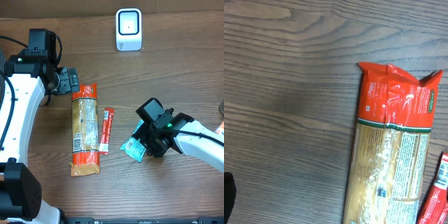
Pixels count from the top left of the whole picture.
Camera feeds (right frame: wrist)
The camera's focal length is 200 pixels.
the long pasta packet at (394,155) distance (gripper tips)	13.4 cm
